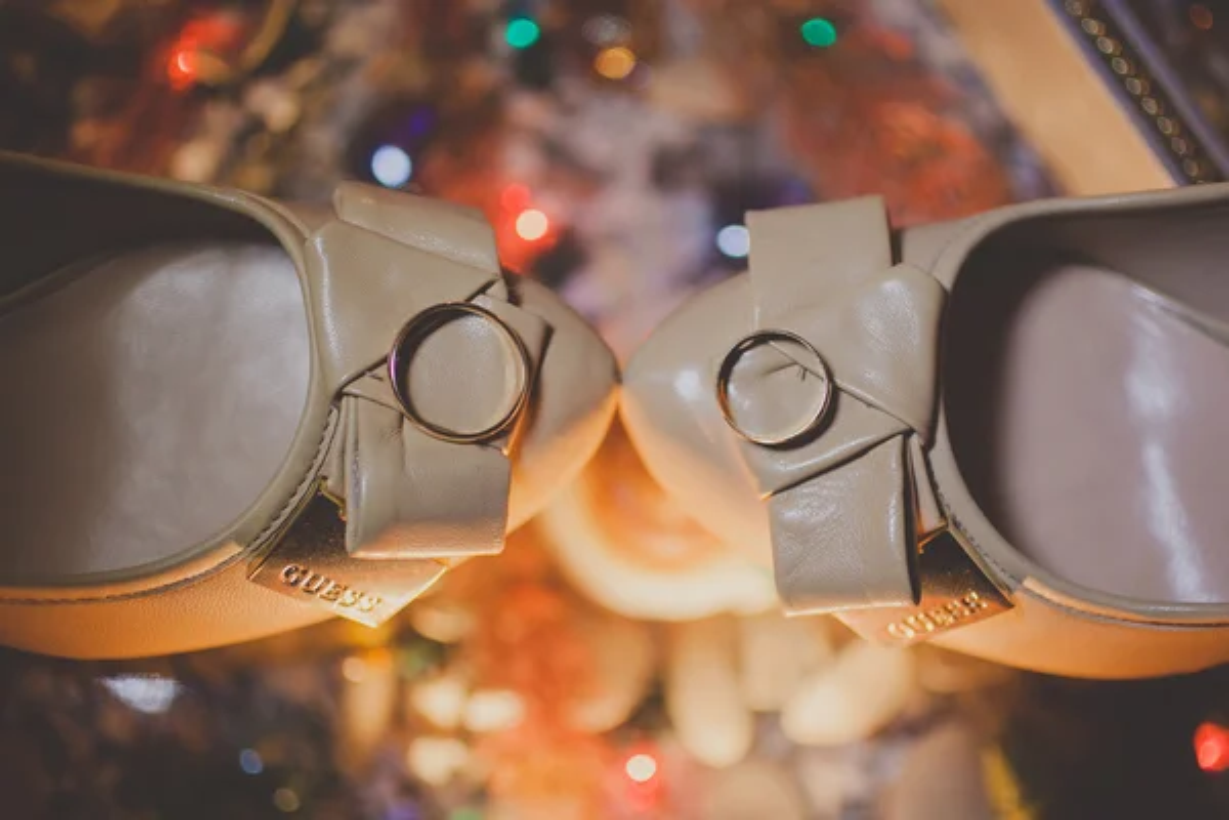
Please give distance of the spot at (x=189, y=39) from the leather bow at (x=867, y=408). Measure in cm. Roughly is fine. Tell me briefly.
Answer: Roughly 16 centimeters in a straight line.
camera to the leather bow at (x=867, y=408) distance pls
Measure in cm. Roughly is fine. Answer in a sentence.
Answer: The camera is 20 centimeters from the leather bow at (x=867, y=408).
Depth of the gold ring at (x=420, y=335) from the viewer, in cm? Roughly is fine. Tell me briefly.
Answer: Roughly 20 centimeters from the viewpoint.
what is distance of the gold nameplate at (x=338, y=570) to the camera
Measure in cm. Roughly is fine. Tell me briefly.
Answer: 20 centimeters, roughly.
